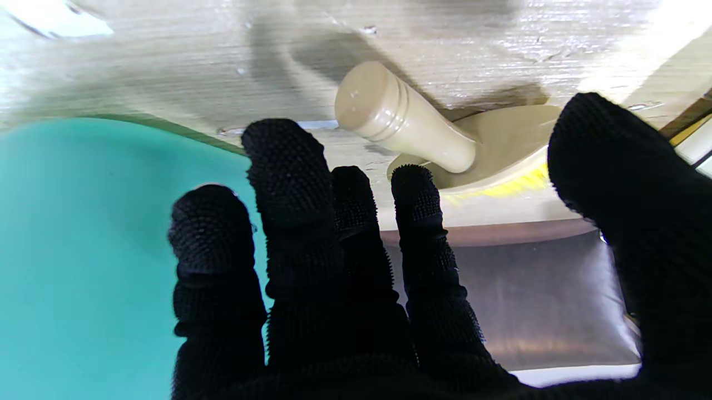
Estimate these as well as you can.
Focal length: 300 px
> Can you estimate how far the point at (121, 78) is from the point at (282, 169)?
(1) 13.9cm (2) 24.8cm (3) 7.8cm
(3) 7.8cm
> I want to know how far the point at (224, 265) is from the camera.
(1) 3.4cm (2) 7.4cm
(2) 7.4cm
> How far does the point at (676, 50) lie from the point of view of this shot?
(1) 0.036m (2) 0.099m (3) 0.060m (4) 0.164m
(2) 0.099m
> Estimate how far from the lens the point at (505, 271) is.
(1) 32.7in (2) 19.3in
(2) 19.3in
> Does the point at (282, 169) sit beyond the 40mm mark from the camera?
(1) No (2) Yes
(2) Yes
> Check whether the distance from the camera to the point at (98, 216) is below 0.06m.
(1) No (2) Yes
(1) No
